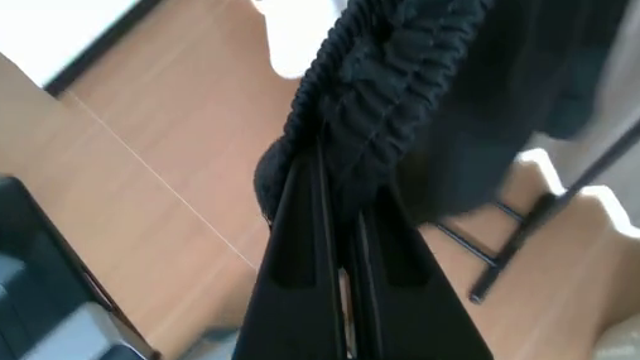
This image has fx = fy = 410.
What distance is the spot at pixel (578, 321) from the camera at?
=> I'd estimate 1152 mm.
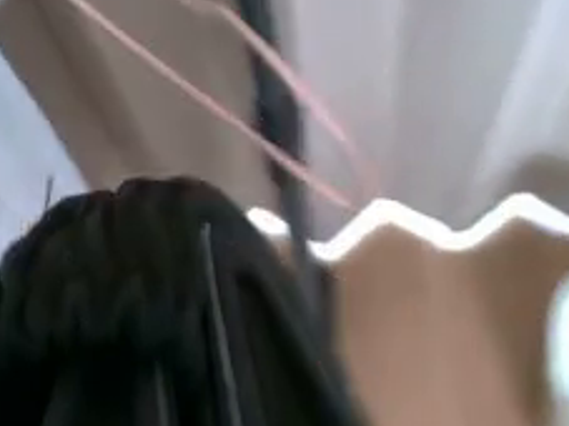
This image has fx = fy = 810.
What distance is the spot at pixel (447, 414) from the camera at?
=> I'd estimate 1289 mm.
